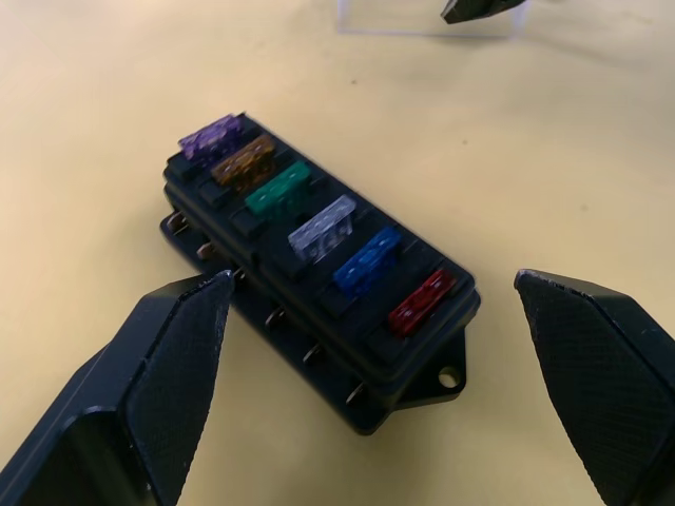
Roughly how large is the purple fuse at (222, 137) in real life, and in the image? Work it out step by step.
Physical size ≈ 2.3 cm
Endpoints: (186, 156), (242, 127)
Apparent size = √((242 − 186)² + (156 − 127)²) = 63 px
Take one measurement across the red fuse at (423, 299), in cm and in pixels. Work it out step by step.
Physical size ≈ 2.2 cm
Endpoints: (392, 331), (449, 274)
Apparent size = √((449 − 392)² + (331 − 274)²) = 81 px
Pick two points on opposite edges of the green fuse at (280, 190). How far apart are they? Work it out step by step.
Physical size ≈ 1.2 cm
Endpoints: (272, 179), (293, 209)
Apparent size = √((293 − 272)² + (209 − 179)²) = 37 px
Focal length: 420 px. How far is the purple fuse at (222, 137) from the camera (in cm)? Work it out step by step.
Depth = focal length × physical size / apparent size = 420 × 2.3 / 63 = 15.3 cm
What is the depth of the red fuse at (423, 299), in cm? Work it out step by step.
Depth = focal length × physical size / apparent size = 420 × 2.2 / 81 = 11.4 cm
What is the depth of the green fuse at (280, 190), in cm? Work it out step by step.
Depth = focal length × physical size / apparent size = 420 × 1.2 / 37 = 13.6 cm
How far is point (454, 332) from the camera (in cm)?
11.2
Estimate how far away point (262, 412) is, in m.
0.119
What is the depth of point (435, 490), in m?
0.105
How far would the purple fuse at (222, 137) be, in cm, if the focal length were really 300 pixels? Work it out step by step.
Depth = focal length × physical size / apparent size = 300 × 2.3 / 63 = 11.0 cm
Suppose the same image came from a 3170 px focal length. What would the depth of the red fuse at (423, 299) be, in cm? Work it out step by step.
Depth = focal length × physical size / apparent size = 3170 × 2.2 / 81 = 86.1 cm
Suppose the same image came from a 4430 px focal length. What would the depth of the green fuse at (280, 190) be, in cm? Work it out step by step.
Depth = focal length × physical size / apparent size = 4430 × 1.2 / 37 = 143.7 cm
